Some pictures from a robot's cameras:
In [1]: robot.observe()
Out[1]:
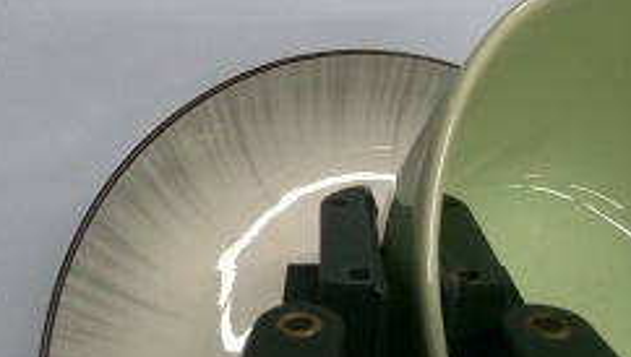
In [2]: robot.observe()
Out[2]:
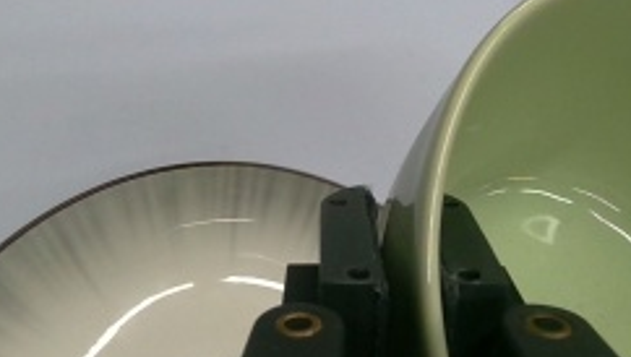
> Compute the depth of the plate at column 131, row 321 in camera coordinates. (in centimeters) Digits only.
18.2
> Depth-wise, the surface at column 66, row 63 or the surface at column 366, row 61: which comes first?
surface at column 66, row 63
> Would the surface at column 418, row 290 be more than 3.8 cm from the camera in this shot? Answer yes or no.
Yes.
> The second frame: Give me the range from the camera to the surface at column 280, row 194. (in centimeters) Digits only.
19.7
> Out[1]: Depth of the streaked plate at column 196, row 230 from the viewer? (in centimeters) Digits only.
15.3
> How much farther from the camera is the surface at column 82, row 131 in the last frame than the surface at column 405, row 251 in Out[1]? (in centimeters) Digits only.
13.7
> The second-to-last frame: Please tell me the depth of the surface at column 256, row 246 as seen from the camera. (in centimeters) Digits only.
16.2
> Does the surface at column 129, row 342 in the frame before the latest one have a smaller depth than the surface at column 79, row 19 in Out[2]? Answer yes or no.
Yes.
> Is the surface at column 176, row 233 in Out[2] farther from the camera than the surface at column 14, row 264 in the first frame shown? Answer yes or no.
Yes.
